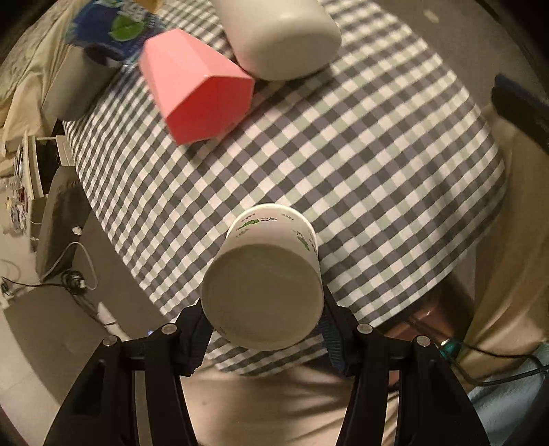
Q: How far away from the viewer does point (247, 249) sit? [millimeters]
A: Approximately 77 millimeters.
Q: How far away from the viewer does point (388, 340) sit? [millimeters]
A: Approximately 69 millimeters.
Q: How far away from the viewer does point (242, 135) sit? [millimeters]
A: Approximately 147 millimeters.
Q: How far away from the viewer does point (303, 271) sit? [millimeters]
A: Approximately 77 millimeters.
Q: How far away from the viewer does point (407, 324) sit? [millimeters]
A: Approximately 265 millimeters.
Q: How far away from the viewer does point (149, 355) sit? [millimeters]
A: Approximately 58 millimeters.
